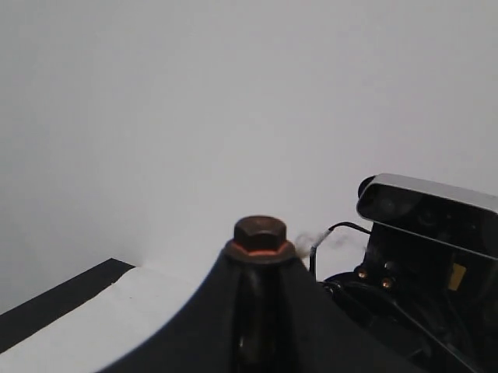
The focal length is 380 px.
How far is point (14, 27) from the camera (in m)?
0.754
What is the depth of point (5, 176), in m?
0.865
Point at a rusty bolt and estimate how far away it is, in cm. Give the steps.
Position in the image: (257, 233)
Opposite edges: (234, 234), (285, 234)
Apparent size = 285 - 234 = 51 px
True size: about 1.3 cm
Depth = focal length * true size / apparent size = 380 * 1.3 / 51 = 9.7 cm
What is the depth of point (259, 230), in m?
0.097
